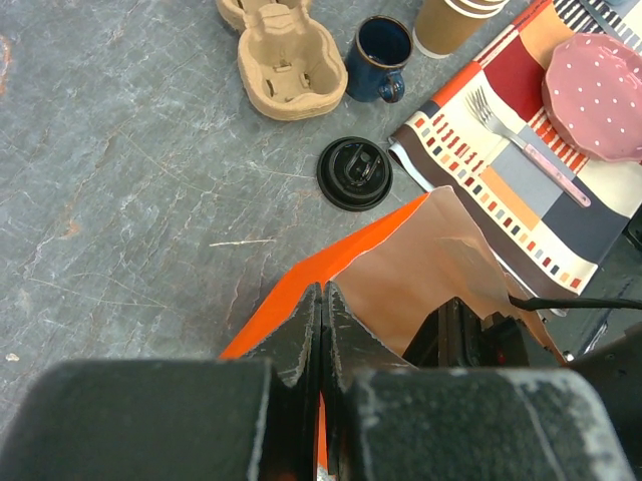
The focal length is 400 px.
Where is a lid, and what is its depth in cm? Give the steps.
Location: (353, 167)
Opposite edges: (317, 174), (391, 174)
Size in pixels = 391 - 317 = 74 px
Real size ~ 8.5 cm
Distance from the camera = focal length * real size / size in pixels = 400 * 8.5 / 74 = 45.9 cm
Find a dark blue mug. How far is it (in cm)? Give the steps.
Location: (379, 52)
Opposite edges: (348, 54), (405, 65)
Size in pixels = sqrt((405 - 348)**2 + (65 - 54)**2) = 58 px
Real size ~ 6.3 cm
Distance from the camera = focal length * real size / size in pixels = 400 * 6.3 / 58 = 43.4 cm
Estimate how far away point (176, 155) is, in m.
0.422
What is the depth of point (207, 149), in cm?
43.0
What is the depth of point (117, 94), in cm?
42.2
